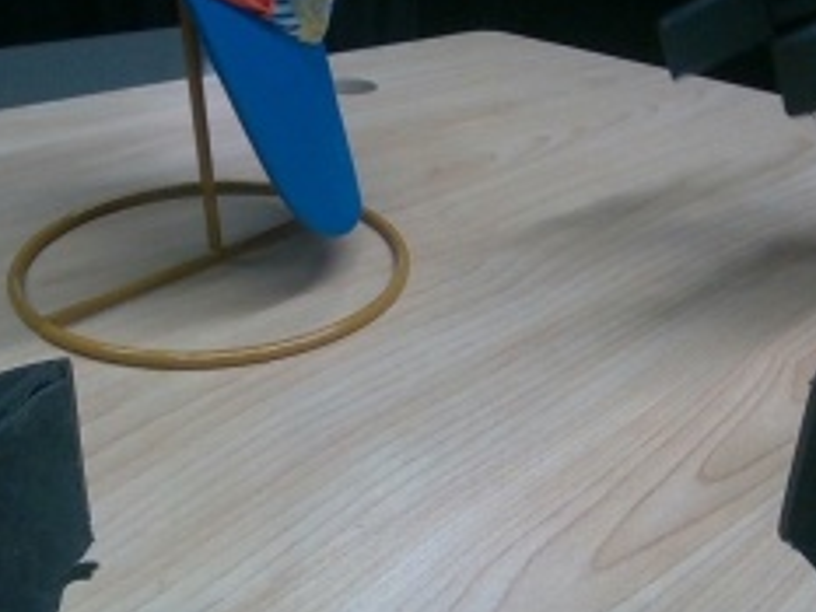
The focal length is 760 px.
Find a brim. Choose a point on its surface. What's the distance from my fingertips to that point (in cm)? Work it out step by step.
Where the fingertips would meet: pixel (429, 421), depth ≈ 11.4 cm
Brim: pixel (274, 71), depth ≈ 24.2 cm
Ahead = object depth − fingertip depth = 24.2 − 11.4 = 12.8 cm
Right of the fingertips ≈ -3.8 cm
Down from the fingertips ≈ -10.3 cm
Straight-line distance = √(ahead² + right² + down²) = √(12.8² + (-3.8)² + (-10.3)²) = 16.9 cm
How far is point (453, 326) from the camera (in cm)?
27.8
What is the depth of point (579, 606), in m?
0.18
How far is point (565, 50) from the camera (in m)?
0.67
